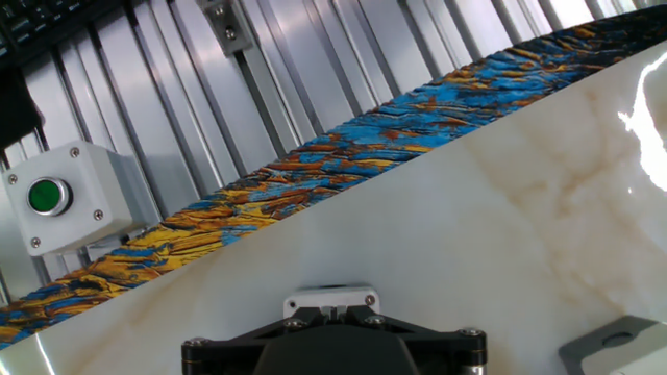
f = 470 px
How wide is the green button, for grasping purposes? 2.5 centimeters
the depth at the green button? 35.1 centimeters
